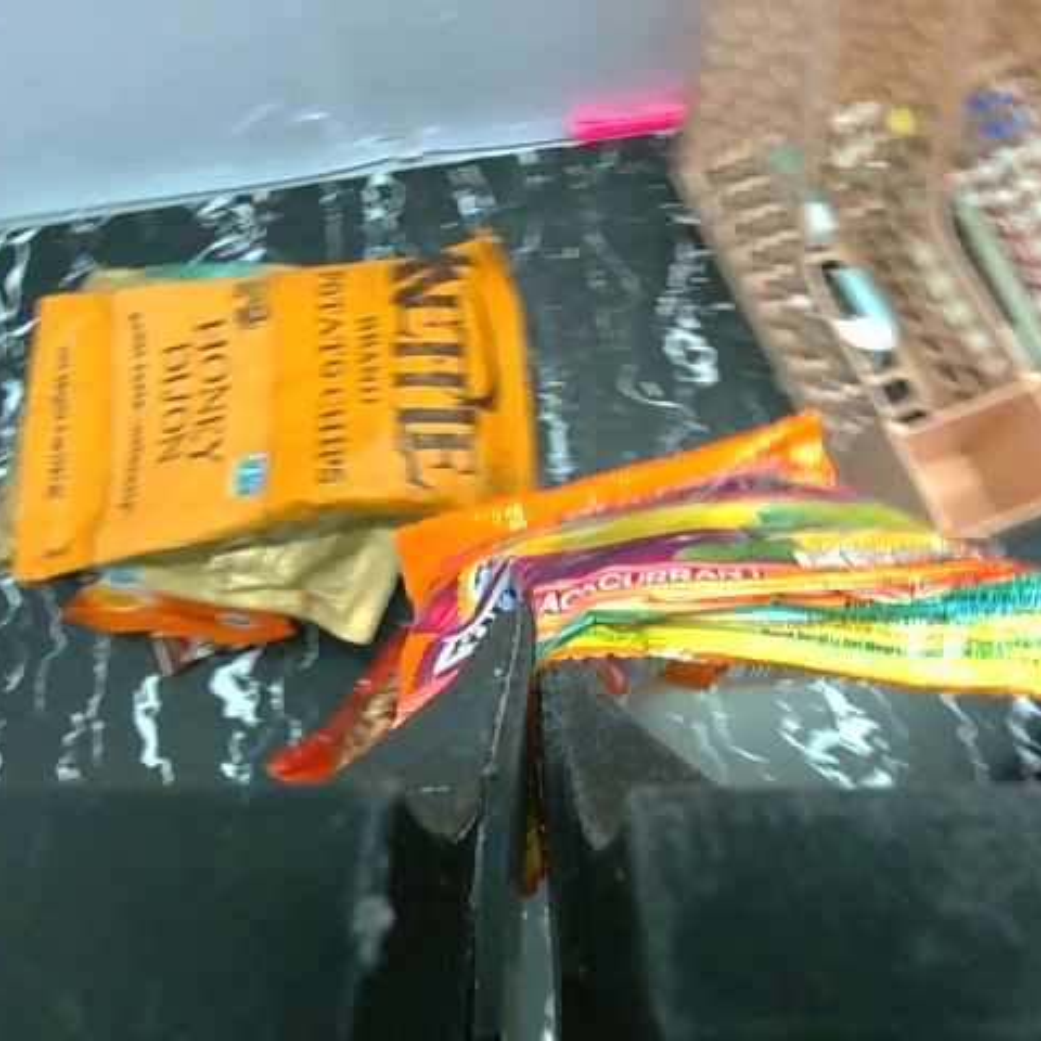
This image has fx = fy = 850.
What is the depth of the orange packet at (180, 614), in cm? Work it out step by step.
Real size ≈ 12.4 cm
Edges: (80, 590), (278, 639)
Size in the image = sqrt((278 - 80)^2 + (639 - 590)^2) = 204 px
Distance from the camera = focal length * real size / size in the image = 850 * 12.4 / 204 = 51.7 cm
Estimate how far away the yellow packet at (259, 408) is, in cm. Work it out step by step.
Real size ≈ 27.9 cm
Edges: (22, 441), (525, 373)
Size in the image = sqrt((525 - 22)^2 + (441 - 373)^2) = 508 px
Distance from the camera = focal length * real size / size in the image = 850 * 27.9 / 508 = 46.7 cm
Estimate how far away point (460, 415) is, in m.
0.439
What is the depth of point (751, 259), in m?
0.539
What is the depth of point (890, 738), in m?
0.473
